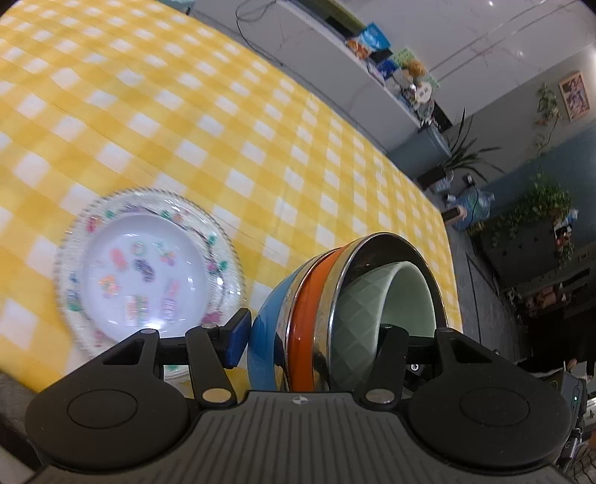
- sensor-to-spot at pixel column 80, row 276 distance (centimetres): 14.3
- more remote of the spot at pixel column 443, row 357 and the spot at pixel column 518, row 223: spot at pixel column 518, row 223
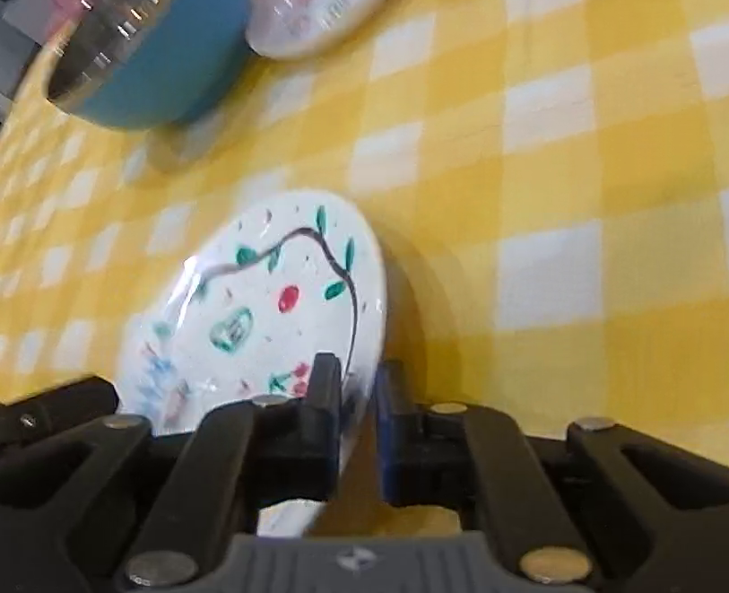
- sensor-to-spot at pixel column 363, row 33 distance (centimetres): 27.3
- more remote of the spot at pixel column 361, row 25 and the spot at pixel column 39, row 270: spot at pixel column 39, row 270
